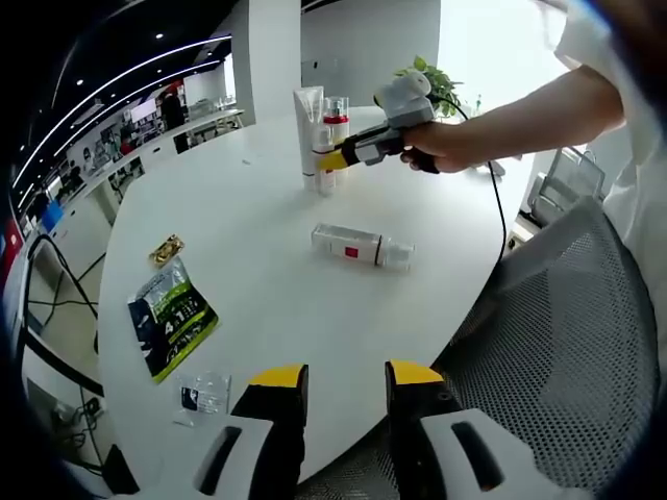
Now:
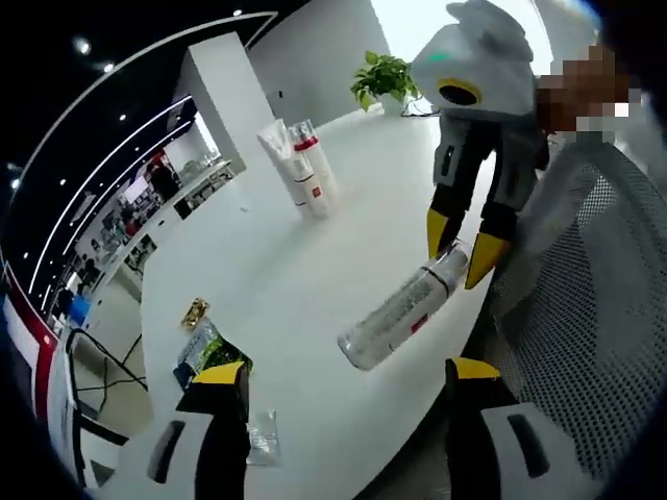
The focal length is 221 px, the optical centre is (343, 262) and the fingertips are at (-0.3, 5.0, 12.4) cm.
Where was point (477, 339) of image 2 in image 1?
[437, 362]
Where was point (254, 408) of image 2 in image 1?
[206, 367]
